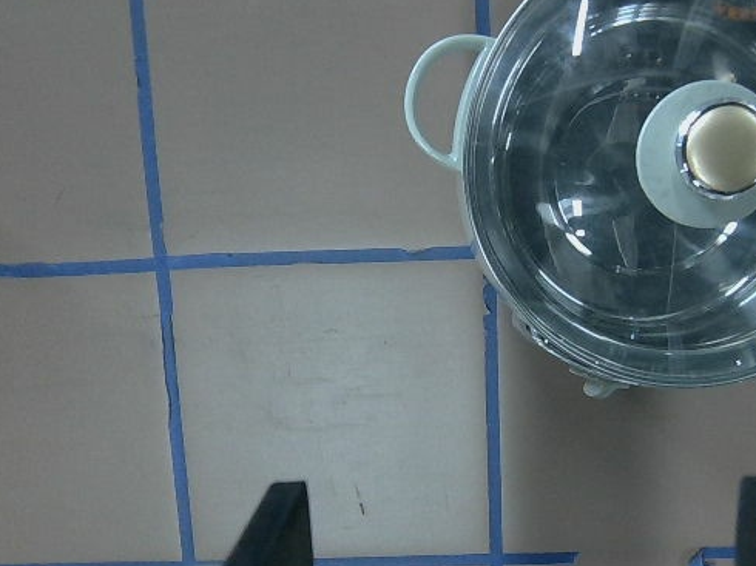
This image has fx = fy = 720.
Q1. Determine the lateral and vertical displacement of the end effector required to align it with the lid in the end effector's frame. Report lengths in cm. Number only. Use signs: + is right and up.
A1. (8.2, 7.6)

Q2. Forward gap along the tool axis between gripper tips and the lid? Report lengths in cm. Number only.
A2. 17.8

